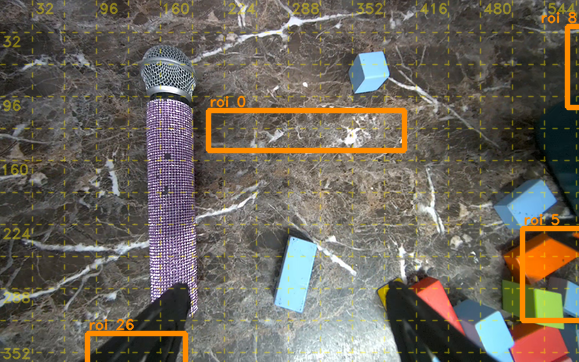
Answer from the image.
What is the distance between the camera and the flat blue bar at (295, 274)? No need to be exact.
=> About 20 cm
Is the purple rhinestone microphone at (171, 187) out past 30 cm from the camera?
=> No
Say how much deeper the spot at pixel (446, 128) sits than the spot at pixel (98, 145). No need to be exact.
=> About 4 cm
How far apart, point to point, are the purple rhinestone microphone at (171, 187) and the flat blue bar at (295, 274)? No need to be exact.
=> About 13 cm
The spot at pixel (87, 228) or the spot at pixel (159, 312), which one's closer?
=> The spot at pixel (159, 312)
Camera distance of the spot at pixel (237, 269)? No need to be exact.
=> About 21 cm
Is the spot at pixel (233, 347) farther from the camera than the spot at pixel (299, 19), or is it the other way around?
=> The spot at pixel (299, 19)
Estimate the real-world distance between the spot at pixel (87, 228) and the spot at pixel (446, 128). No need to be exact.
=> About 41 cm
